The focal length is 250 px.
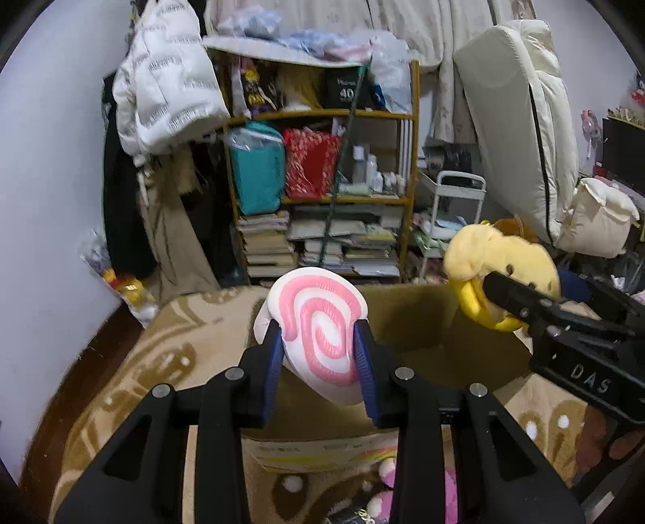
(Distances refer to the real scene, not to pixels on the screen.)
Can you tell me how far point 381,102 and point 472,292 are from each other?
0.843 meters

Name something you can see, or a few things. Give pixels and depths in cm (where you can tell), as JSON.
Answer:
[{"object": "beige patterned rug", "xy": [169, 343], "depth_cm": 32.0}, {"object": "pink plush", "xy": [387, 480]}, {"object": "cluttered wooden shelf", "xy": [323, 194], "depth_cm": 87.9}, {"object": "pink-and-white swirl plush", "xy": [319, 323], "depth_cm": 10.9}, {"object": "open cardboard box", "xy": [423, 319], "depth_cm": 27.2}, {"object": "dog plush", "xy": [483, 252], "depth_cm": 12.8}]

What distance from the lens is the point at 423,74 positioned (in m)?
0.788

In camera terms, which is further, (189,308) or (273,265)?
(273,265)

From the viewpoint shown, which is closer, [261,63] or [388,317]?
[388,317]

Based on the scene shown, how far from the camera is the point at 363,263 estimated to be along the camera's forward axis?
1.047 meters

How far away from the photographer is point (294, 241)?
1.007 m

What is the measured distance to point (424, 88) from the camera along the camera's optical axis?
84.9 cm

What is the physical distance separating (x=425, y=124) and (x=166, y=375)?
1247 millimetres

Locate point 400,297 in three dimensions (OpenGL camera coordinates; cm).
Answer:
(8.7, -3.7, -25.2)

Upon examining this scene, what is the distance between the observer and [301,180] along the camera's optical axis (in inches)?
33.79

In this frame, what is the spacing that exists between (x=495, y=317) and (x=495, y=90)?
33.50 inches

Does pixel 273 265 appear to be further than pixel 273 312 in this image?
Yes

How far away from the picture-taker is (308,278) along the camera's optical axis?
122 mm

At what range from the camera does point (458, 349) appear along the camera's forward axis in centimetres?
26.7

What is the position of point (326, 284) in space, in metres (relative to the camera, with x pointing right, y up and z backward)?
(0.004, -0.011, -0.123)

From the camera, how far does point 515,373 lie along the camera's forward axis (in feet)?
0.529

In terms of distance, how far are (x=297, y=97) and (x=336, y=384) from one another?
0.923m
